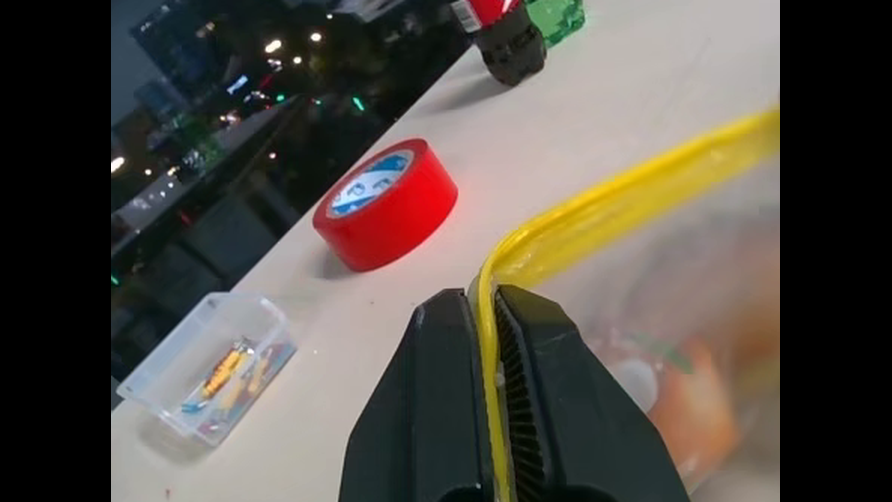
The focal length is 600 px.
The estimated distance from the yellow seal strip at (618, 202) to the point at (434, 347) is 5 cm.
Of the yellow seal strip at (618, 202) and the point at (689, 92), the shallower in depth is the yellow seal strip at (618, 202).
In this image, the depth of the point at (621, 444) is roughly 6 cm.
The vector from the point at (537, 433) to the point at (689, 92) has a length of 36 cm.
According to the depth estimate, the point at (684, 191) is 11 cm from the camera.
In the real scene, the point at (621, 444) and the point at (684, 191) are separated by 6 cm, point to point.
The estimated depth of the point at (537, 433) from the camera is 6 cm.
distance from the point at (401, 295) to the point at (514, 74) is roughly 27 cm
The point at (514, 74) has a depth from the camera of 55 cm.
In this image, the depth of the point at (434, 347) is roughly 8 cm.
